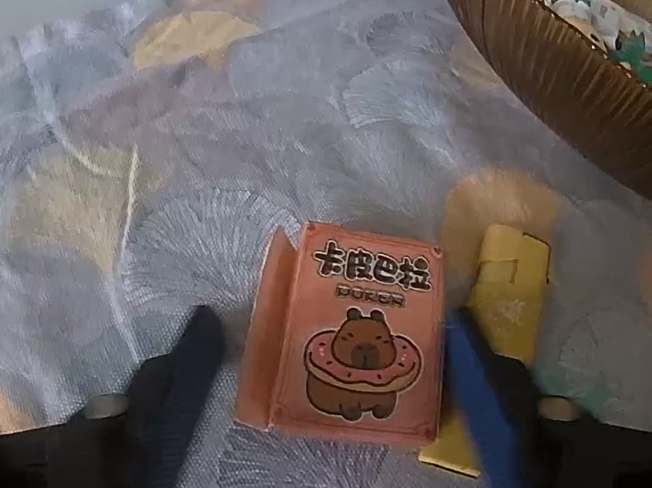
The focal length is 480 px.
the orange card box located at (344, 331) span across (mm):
47
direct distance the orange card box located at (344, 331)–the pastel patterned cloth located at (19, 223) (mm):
107
